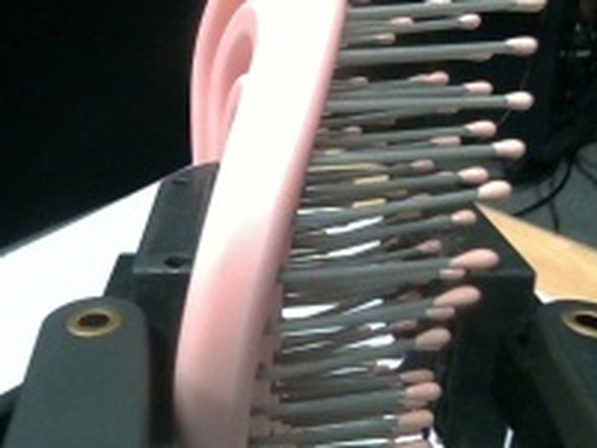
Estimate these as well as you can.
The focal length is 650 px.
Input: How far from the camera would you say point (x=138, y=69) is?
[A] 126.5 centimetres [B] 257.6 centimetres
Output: [A] 126.5 centimetres
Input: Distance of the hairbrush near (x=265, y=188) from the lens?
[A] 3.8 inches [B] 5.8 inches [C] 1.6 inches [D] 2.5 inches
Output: [D] 2.5 inches
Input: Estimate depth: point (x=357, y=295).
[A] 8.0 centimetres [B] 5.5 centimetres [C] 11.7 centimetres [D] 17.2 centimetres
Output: [A] 8.0 centimetres
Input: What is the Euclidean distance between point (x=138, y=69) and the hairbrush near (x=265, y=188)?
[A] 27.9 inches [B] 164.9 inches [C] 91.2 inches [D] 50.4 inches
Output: [D] 50.4 inches
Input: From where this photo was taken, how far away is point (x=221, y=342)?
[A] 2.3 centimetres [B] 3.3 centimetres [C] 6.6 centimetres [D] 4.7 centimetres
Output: [C] 6.6 centimetres
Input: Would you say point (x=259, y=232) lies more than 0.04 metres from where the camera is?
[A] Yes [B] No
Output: [A] Yes
